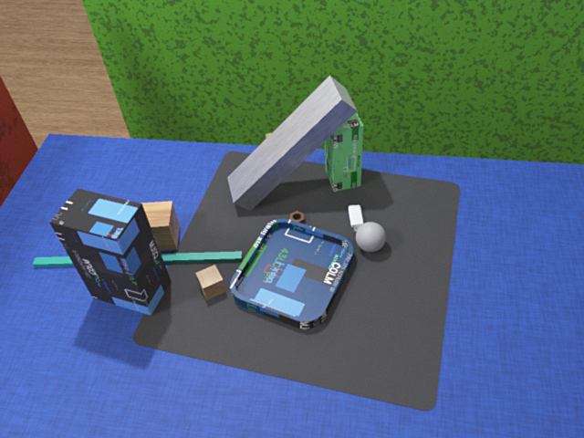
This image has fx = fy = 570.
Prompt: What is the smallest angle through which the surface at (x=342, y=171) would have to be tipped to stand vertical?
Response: 0°

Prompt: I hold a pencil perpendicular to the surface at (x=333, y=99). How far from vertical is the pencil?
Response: 42°

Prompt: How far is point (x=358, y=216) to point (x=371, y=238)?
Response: 6.8 centimetres

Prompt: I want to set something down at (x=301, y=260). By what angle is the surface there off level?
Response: 0°

